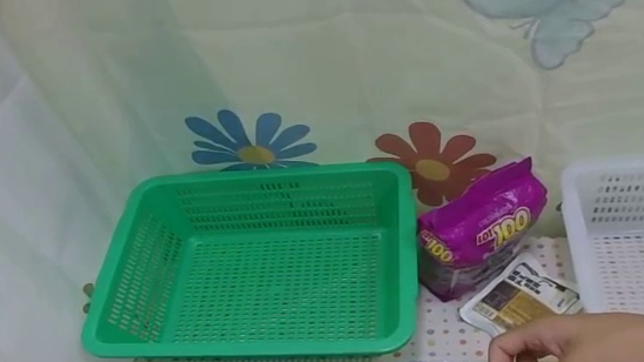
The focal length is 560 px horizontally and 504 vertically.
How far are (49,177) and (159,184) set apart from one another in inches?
6.84

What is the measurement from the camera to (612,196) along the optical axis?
2.056 ft

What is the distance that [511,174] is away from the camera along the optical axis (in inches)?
22.03

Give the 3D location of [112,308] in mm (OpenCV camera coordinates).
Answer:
(-236, 159, 626)

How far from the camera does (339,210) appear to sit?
2.404ft

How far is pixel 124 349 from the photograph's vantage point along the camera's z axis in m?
0.63

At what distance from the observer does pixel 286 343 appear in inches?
25.21

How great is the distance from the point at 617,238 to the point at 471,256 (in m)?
0.22

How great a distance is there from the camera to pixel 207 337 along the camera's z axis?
0.67 metres

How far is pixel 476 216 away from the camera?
55.2 cm

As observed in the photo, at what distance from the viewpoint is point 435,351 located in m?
0.59

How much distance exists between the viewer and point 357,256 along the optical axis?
27.79 inches

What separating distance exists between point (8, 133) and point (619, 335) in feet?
1.76

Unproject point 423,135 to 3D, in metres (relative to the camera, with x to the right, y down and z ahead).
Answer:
(0.111, -0.054, 0.614)

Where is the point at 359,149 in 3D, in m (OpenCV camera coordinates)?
(0.044, -0.039, 0.657)
